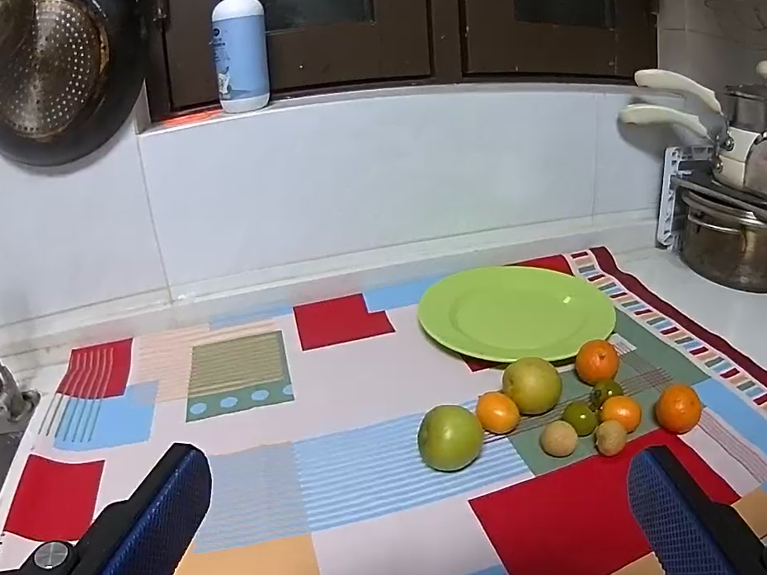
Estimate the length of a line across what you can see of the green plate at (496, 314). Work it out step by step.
Real size ≈ 22.0 cm
Edge pixels: (418, 314), (614, 314)
Apparent size = 614 − 418 = 196 px
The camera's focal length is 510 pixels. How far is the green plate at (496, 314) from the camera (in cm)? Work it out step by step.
Depth = focal length × real size ÷ apparent size = 510 × 22.0 ÷ 196 = 57.2 cm
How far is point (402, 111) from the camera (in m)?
0.567
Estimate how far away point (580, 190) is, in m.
0.693
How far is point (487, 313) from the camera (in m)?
0.582
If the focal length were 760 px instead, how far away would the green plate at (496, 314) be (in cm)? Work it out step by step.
Depth = focal length × real size ÷ apparent size = 760 × 22.0 ÷ 196 = 85.3 cm
